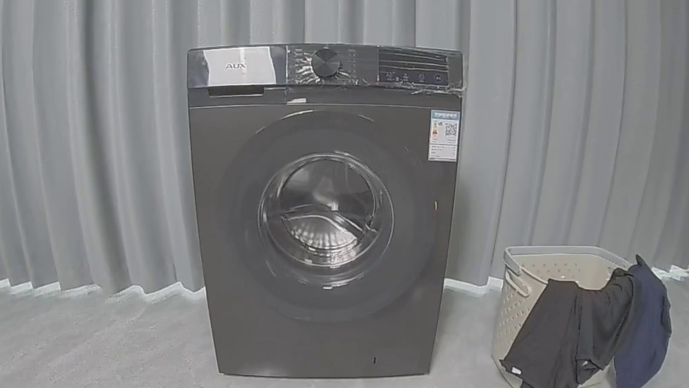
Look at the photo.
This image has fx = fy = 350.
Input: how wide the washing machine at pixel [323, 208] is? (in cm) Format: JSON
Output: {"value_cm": 58.9}
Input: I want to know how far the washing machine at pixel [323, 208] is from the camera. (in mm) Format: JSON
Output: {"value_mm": 802}
